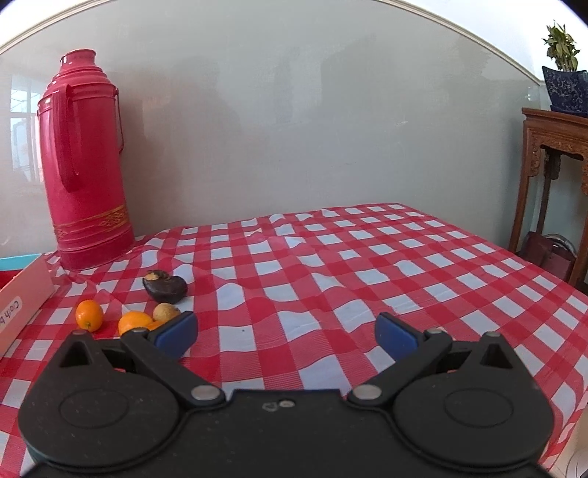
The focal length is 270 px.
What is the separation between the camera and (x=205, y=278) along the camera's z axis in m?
0.310

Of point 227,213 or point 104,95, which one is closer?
point 104,95

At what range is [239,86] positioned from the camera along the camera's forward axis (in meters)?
0.454

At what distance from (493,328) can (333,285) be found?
17.4cm

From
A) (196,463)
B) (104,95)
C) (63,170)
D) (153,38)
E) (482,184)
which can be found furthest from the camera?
(482,184)

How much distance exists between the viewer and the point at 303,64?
46.5 centimetres

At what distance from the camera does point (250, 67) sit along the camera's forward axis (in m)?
0.443

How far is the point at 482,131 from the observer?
0.635 metres

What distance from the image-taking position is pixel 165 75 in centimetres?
40.6

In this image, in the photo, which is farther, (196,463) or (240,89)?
(240,89)

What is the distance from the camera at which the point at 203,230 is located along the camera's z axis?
48.3cm

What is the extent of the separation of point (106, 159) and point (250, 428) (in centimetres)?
43.7

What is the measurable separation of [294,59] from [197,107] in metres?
0.219

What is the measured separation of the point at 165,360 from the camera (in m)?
0.069

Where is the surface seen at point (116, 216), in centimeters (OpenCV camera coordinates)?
(-27.4, -5.3, 37.6)

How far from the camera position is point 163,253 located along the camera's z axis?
1.219 ft

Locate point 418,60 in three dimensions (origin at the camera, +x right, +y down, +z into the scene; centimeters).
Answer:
(33.1, -47.7, 51.1)

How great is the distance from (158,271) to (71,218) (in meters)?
0.202

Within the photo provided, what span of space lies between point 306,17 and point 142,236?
0.564 meters

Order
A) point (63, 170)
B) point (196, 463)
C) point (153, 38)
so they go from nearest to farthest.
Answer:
point (196, 463) → point (63, 170) → point (153, 38)

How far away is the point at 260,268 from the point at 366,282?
0.130m

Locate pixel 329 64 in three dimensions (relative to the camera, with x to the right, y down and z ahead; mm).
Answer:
(88, -390, 476)

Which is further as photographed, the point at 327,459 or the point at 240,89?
the point at 240,89
